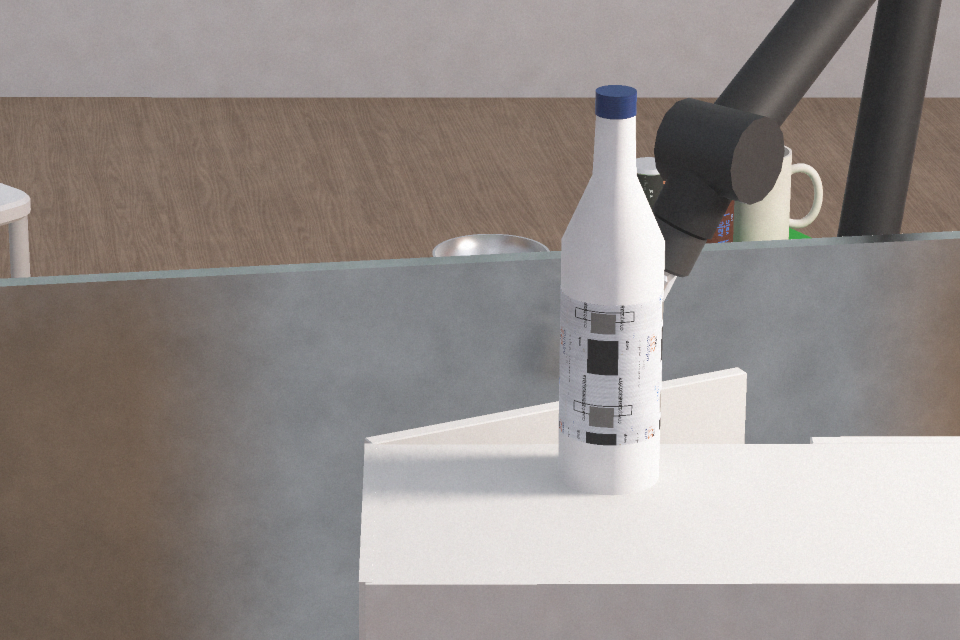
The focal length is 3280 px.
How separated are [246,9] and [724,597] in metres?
4.537

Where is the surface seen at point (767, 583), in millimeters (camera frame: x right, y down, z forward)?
(201, 184, 2290)

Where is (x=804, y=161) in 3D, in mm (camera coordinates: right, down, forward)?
(632, -309, 6386)

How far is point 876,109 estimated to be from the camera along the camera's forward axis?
3.082 m

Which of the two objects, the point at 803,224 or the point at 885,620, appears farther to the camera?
the point at 803,224

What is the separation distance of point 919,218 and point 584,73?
0.974 meters

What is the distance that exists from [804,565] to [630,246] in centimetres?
26.2

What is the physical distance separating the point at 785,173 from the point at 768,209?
4.4 centimetres

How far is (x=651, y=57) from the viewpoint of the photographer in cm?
675.6

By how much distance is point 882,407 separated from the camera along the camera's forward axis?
2.979m

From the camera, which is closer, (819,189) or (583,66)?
(819,189)

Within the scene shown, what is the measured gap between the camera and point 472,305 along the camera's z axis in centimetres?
287.9

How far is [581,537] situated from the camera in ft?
7.747

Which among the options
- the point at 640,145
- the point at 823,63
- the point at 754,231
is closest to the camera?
the point at 823,63

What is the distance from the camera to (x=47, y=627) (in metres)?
2.921

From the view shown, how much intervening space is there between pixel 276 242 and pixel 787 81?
3161 mm

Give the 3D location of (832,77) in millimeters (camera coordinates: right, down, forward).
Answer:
(729, -501, 6778)

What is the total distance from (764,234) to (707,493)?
4.187 ft

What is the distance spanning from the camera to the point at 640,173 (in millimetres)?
3550

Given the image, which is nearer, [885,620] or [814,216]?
[885,620]

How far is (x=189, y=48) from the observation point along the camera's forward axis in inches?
265.11

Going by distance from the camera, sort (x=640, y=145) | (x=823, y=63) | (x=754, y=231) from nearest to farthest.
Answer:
(x=823, y=63), (x=754, y=231), (x=640, y=145)

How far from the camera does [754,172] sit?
2770 millimetres
